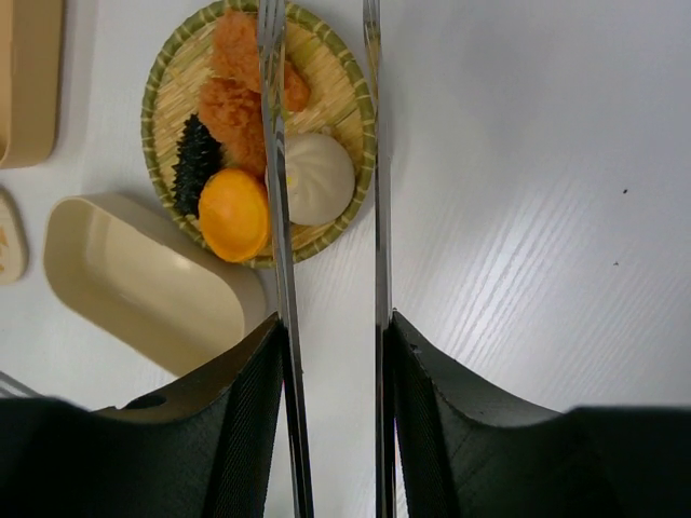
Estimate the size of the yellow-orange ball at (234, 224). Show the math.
Real size ≈ 6.4 cm
Edge pixels: (234, 168), (234, 262)
Size in the image = 262 − 168 = 94 px
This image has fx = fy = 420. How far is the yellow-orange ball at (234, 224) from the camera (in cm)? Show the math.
Depth = focal length × real size ÷ size in the image = 420 × 6.4 ÷ 94 = 28.6 cm
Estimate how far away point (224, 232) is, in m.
0.296
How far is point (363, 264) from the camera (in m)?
0.310
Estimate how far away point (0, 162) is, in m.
0.328
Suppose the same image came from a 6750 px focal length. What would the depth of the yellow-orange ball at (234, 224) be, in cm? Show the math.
Depth = focal length × real size ÷ size in the image = 6750 × 6.4 ÷ 94 = 459.6 cm
